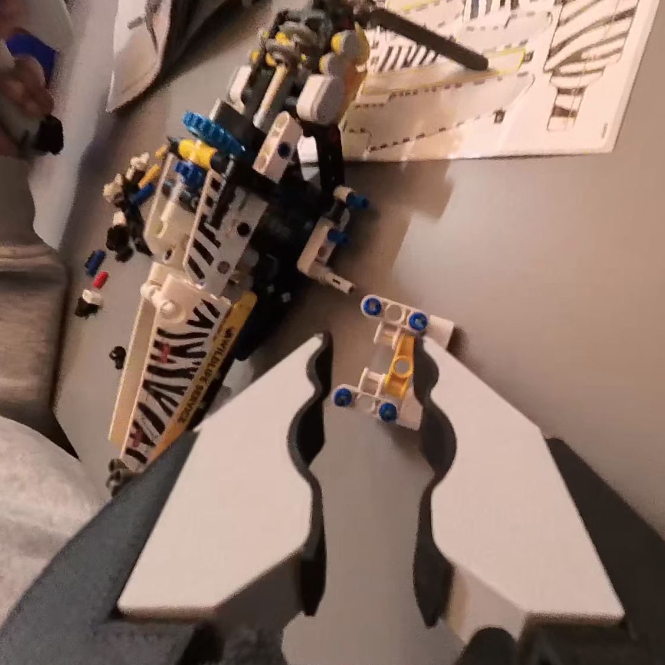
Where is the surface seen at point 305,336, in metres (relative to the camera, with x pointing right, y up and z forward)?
(-0.011, -0.004, 0.214)

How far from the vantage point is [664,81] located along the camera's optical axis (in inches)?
5.29

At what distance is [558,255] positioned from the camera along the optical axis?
5.66 inches

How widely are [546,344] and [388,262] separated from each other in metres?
0.072

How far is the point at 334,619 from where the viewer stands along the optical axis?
0.171 metres

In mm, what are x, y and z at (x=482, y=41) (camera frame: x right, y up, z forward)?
(56, 105, 182)

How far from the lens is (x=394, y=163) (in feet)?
0.653

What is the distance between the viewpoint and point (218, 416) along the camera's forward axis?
0.100m

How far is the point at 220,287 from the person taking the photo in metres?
0.189

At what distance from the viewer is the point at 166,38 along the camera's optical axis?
32.8cm

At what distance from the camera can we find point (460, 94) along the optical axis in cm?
18.4

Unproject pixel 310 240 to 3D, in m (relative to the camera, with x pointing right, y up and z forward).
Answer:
(-0.008, 0.036, 0.204)

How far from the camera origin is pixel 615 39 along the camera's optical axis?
0.482 ft
